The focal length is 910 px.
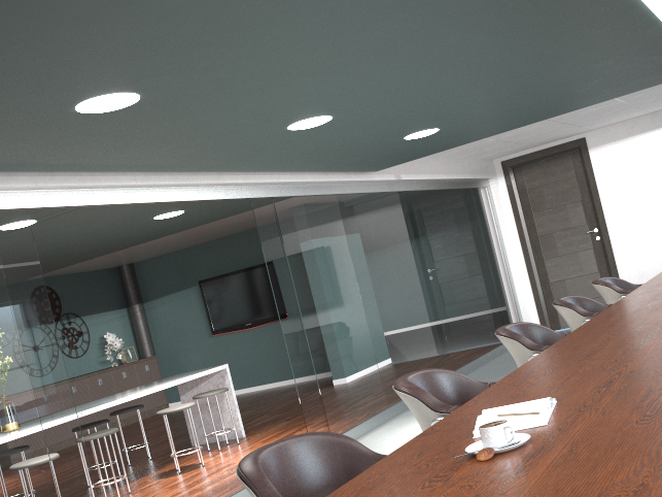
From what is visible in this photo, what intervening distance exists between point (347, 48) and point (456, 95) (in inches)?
67.5

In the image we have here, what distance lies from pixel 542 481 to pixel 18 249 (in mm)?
3426

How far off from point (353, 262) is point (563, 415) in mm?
5294

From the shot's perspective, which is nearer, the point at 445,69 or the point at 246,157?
the point at 445,69

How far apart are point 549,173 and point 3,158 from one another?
7837mm

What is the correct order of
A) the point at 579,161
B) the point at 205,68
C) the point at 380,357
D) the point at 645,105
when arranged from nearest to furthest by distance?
the point at 205,68
the point at 380,357
the point at 645,105
the point at 579,161

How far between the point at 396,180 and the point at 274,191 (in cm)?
217

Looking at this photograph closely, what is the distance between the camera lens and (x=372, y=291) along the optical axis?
7.61 meters

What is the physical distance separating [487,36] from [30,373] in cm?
260

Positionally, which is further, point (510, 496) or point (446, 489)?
point (446, 489)

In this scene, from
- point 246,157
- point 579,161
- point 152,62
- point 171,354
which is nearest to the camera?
point 152,62

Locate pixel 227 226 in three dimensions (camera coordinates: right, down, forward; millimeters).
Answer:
(-1305, -275, 11548)

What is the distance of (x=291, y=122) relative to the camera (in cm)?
481

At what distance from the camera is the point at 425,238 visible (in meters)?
8.87

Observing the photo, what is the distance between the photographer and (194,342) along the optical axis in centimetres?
1334

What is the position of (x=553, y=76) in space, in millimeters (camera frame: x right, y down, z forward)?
(1302, -1002, 5359)

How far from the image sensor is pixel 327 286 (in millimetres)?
6978

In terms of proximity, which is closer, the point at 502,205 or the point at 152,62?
the point at 152,62

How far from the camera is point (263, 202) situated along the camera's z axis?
647 cm

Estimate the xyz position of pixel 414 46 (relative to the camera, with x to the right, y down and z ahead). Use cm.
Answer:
(35, -84, 384)

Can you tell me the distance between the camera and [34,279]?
4.49 meters

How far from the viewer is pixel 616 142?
10345 millimetres

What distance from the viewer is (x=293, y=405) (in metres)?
9.97
